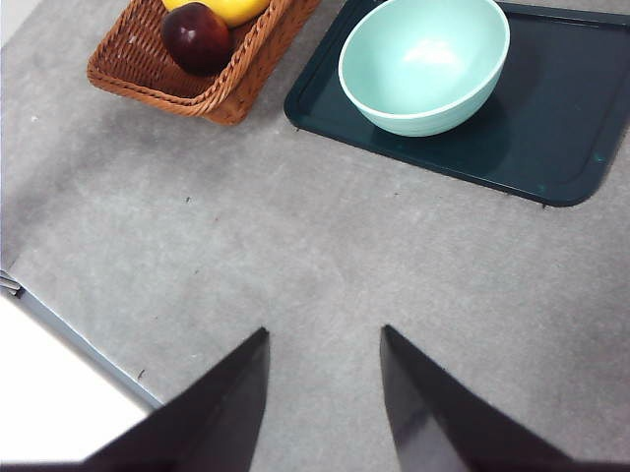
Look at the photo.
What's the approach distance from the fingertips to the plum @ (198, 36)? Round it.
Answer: The plum @ (198, 36): 35 cm.
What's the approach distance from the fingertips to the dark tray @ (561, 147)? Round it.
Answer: The dark tray @ (561, 147): 21 cm.
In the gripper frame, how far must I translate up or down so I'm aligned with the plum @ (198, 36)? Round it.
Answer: For the arm to point straight at the plum @ (198, 36), its up/down shift in the tool frame is 9 cm up.
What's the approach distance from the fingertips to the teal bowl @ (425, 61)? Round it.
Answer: The teal bowl @ (425, 61): 29 cm.
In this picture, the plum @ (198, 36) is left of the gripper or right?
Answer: Easy: left.
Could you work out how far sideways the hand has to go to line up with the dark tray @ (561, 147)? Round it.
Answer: 17 cm to the right.
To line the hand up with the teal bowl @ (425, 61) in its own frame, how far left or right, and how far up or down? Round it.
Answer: Go 9 cm to the right and 7 cm up.
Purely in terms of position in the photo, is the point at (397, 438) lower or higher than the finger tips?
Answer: In the photo, the point at (397, 438) appears lower than the finger tips.
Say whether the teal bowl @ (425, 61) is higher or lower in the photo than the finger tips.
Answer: The teal bowl @ (425, 61) is higher in the photo.
